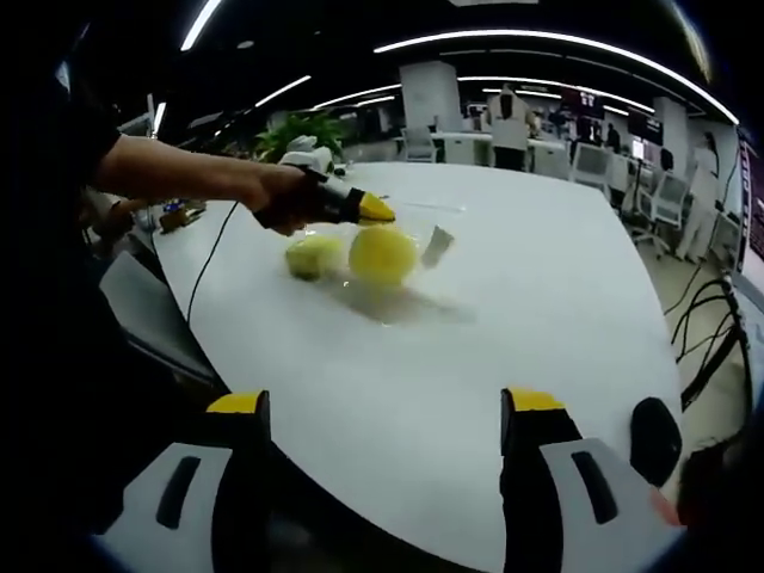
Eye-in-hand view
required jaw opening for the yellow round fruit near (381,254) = 86 millimetres
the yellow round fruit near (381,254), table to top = 82 millimetres
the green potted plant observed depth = 813 millimetres
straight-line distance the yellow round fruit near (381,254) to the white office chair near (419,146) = 3411 millimetres
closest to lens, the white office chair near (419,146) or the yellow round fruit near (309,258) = The yellow round fruit
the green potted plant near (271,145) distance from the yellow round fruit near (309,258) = 728 millimetres
